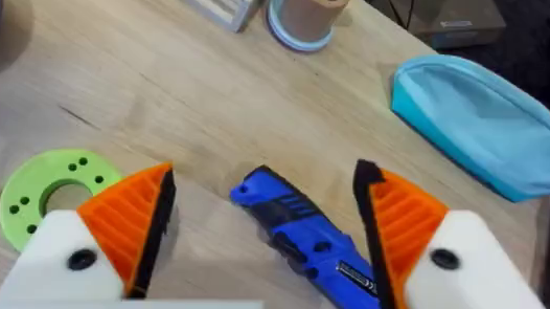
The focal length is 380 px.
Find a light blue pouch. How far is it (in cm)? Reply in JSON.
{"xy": [488, 122], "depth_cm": 40.8}
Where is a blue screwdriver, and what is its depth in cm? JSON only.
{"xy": [310, 241], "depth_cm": 32.2}
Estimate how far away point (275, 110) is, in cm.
39.3
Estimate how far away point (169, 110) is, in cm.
35.5
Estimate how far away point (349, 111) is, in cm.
42.4
